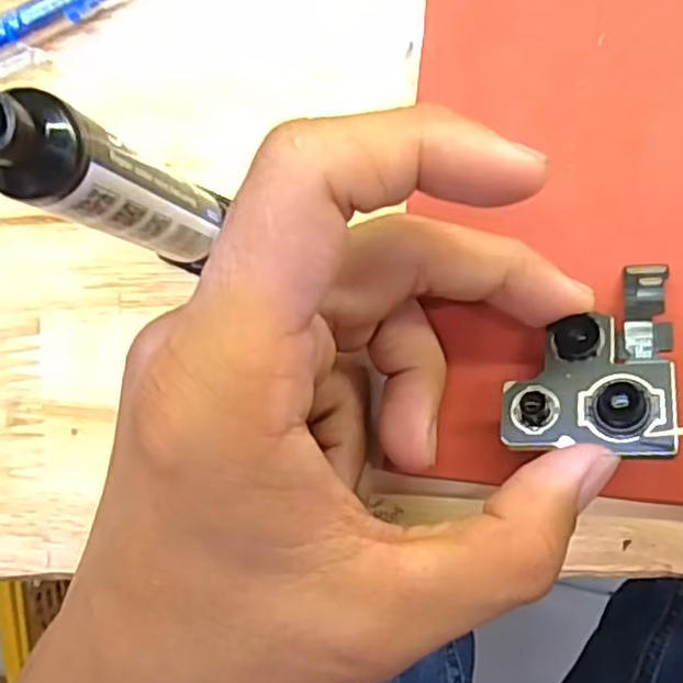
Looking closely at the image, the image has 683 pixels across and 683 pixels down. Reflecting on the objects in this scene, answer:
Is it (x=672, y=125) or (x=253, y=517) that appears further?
(x=672, y=125)

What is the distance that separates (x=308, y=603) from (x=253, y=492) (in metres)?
0.025

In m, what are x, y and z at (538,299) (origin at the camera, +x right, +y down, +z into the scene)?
(0.046, -0.010, 0.162)

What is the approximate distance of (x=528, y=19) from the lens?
0.589 feet

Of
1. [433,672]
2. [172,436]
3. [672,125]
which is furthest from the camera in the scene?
[433,672]

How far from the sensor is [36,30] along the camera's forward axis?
20.4 cm

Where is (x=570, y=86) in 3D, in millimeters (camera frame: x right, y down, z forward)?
(58, -64, 177)

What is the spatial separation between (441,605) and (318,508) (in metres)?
0.030

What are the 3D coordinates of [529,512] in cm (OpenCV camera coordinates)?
(3.7, 3.3, 13.3)

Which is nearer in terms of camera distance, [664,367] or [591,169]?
[664,367]

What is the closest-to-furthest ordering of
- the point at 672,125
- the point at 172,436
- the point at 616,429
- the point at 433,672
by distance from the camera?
the point at 172,436 < the point at 616,429 < the point at 672,125 < the point at 433,672

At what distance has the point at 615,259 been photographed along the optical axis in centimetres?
17.4

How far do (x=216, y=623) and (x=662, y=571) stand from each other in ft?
0.384

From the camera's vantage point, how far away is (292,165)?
11.5 cm

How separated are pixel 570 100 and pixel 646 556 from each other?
12.1 centimetres

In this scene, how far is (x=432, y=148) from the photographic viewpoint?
120 millimetres

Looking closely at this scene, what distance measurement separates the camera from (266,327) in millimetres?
117

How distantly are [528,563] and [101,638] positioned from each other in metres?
0.084

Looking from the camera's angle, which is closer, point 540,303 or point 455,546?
point 455,546

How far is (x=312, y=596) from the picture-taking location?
12.9 centimetres

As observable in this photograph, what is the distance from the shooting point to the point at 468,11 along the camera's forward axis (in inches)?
7.16

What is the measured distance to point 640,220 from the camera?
17.4 centimetres

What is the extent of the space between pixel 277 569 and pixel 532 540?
0.157 ft
